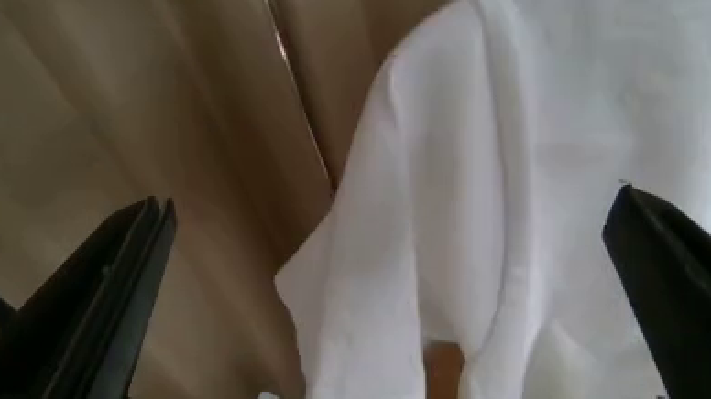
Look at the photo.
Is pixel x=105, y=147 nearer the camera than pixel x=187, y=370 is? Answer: yes
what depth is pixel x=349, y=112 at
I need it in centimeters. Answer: 81.8 centimetres
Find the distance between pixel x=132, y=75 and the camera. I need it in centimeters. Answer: 66.1 centimetres
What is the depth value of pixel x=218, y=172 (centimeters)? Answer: 82.2 centimetres
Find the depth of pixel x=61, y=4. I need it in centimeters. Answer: 57.6 centimetres
